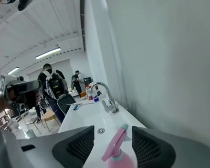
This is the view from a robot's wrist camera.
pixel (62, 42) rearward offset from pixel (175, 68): 242.7 cm
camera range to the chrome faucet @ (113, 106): 51.8 cm
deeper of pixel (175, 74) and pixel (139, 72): pixel (139, 72)
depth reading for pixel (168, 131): 30.2 cm
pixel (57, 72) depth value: 132.4 cm
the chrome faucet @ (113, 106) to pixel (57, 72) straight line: 135.3 cm
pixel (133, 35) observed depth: 44.5 cm
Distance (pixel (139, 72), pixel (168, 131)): 46.0 cm
